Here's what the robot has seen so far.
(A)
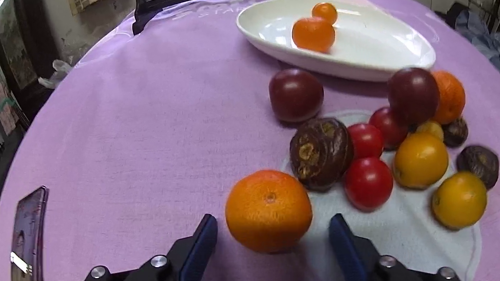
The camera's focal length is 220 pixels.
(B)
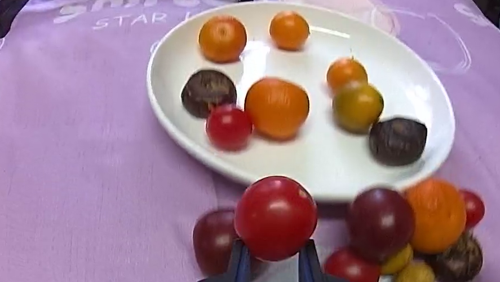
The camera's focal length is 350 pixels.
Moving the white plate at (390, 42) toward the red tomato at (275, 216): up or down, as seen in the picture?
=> down
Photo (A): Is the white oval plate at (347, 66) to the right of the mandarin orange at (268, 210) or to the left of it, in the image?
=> right
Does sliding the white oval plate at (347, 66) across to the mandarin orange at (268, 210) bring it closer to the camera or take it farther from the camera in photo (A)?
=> closer
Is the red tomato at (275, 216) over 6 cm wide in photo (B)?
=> no
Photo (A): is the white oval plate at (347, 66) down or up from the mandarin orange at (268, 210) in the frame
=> up
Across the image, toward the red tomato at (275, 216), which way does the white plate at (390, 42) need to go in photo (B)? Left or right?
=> left
